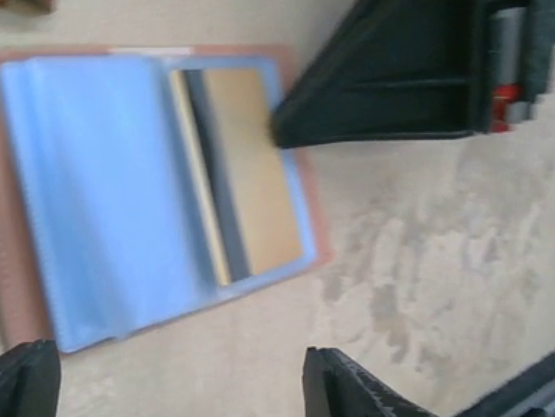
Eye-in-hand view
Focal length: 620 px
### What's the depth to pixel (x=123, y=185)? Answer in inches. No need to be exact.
9

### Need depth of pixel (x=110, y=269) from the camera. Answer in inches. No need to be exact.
8

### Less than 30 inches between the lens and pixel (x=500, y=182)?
yep

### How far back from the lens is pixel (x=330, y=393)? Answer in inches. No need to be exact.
5

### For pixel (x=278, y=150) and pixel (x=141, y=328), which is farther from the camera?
pixel (x=278, y=150)

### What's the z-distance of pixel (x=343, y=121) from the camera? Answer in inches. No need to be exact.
11

